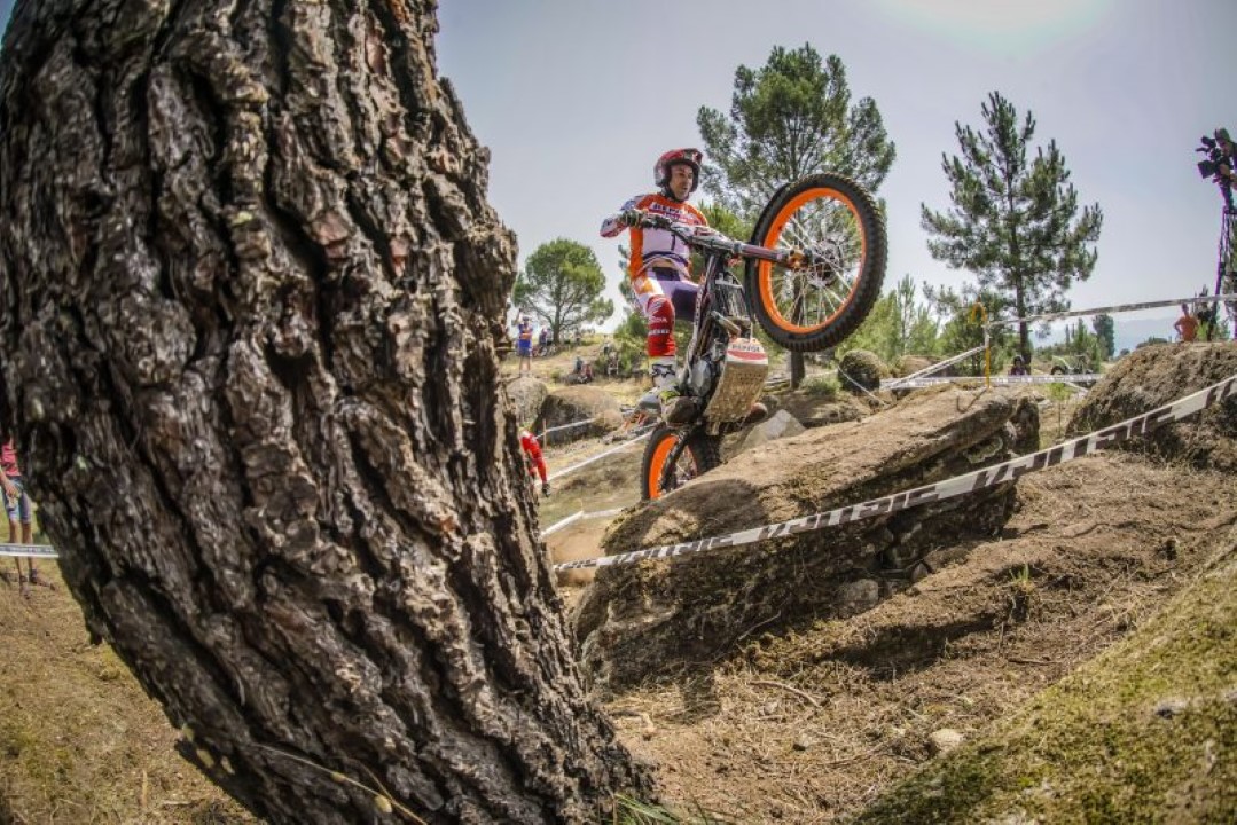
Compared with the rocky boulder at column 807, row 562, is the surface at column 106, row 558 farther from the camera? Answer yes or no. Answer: No.
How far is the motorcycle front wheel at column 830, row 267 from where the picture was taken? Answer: Maybe 331.3 cm.
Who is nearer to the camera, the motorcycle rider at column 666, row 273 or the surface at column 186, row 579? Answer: The closer one is the surface at column 186, row 579.
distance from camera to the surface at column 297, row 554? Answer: 133.8 cm or so.
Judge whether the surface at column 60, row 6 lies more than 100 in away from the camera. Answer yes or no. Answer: No.
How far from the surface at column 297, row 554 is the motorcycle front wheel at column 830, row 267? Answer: roughly 253.0 cm
